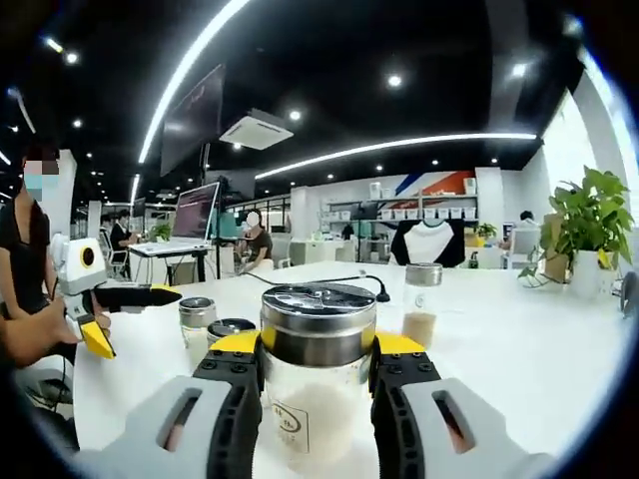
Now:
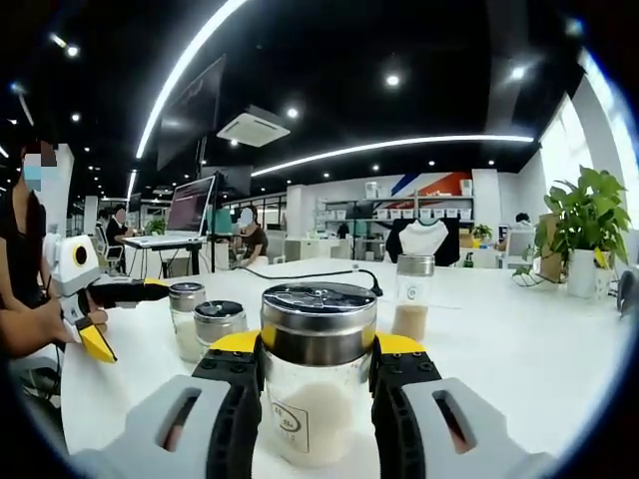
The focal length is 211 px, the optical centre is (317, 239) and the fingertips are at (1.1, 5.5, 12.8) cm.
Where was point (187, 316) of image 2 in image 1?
[197, 333]
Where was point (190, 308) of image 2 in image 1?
[200, 325]
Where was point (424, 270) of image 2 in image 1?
[433, 280]
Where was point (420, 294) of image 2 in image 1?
[427, 300]
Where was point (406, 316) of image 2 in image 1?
[415, 324]
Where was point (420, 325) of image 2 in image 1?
[429, 333]
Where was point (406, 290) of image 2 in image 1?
[415, 298]
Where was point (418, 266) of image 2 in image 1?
[428, 278]
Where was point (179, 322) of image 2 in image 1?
[189, 338]
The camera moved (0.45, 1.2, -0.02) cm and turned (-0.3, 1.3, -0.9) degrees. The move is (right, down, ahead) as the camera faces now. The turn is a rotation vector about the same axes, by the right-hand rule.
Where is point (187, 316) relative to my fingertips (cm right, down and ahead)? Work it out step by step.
Match in image 1: (197, 333)
Lens distortion: too large to triangulate
Estimated depth ≈ 17.5 cm
Right of the camera ≈ -13.3 cm
Down from the camera ≈ 7.9 cm
Offset = (right, down, depth) − fingertips = (-13.3, 7.9, 17.5) − (1.1, 5.5, 12.8) = (-14.4, 2.4, 4.7) cm
Is that point where the fingertips would close? no
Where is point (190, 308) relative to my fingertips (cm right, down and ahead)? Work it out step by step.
Match in image 1: (200, 325)
Lens distortion: too large to triangulate
Estimated depth ≈ 17.7 cm
Right of the camera ≈ -12.9 cm
Down from the camera ≈ 7.0 cm
Offset = (right, down, depth) − fingertips = (-12.9, 7.0, 17.7) − (1.1, 5.5, 12.8) = (-14.0, 1.5, 4.9) cm
Is that point where the fingertips would close? no
